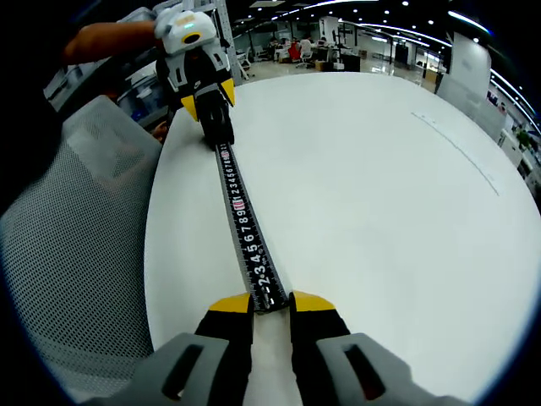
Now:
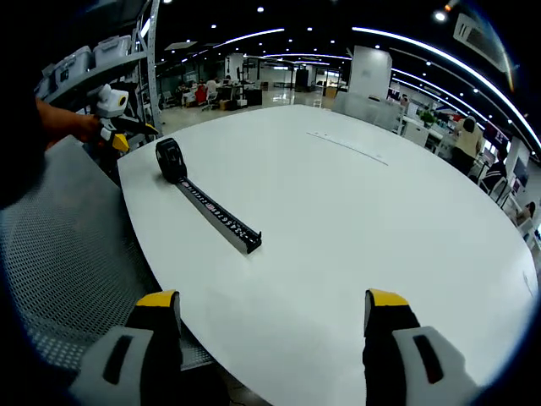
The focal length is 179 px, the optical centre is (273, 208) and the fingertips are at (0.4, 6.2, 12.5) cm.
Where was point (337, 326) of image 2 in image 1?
out of view
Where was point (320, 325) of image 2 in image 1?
out of view
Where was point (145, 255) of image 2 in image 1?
[144, 246]
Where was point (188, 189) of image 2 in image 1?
[224, 164]
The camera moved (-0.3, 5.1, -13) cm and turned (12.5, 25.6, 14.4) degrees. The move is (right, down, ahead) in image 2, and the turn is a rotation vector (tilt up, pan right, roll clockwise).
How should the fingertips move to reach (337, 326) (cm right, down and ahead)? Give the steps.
Match in image 1: out of view, so can't triangulate
Depth by eye: about 15.0 cm
Right of the camera: about 6.8 cm
Down from the camera: about 12.5 cm
Offset = (right, down, depth) - fingertips = (6.8, 12.5, 15.0) - (0.4, 6.2, 12.5) = (6.4, 6.3, 2.5) cm
Between the fingers? no
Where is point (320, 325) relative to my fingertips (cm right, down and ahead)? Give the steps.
Match in image 1: out of view, so can't triangulate
Depth by eye: about 15.3 cm
Right of the camera: about 4.9 cm
Down from the camera: about 12.1 cm
Offset = (right, down, depth) - fingertips = (4.9, 12.1, 15.3) - (0.4, 6.2, 12.5) = (4.5, 5.9, 2.8) cm
Between the fingers? no
